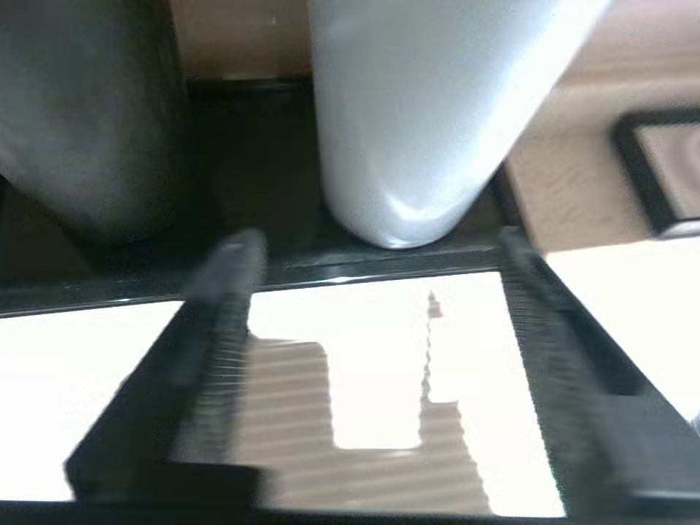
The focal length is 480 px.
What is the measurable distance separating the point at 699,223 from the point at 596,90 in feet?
0.320

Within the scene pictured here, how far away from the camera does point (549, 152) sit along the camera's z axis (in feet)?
1.024

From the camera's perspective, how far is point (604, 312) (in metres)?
0.269

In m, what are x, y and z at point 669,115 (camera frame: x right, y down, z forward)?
(0.204, -0.094, 0.307)

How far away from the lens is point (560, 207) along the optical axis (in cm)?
29.3

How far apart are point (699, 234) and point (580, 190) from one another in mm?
74

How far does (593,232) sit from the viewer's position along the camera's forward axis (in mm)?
288

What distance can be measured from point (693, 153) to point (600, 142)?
2.06 inches

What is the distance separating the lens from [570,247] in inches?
11.09

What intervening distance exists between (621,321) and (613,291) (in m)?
0.018

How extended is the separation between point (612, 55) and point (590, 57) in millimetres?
14

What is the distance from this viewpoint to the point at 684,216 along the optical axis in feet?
0.896

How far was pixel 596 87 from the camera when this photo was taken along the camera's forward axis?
0.286 m

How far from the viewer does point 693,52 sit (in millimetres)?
289

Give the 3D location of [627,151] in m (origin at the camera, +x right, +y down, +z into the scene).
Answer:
(0.178, -0.072, 0.308)

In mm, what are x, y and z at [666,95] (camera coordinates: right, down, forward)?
(197, -104, 299)

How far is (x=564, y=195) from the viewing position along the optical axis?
0.976ft
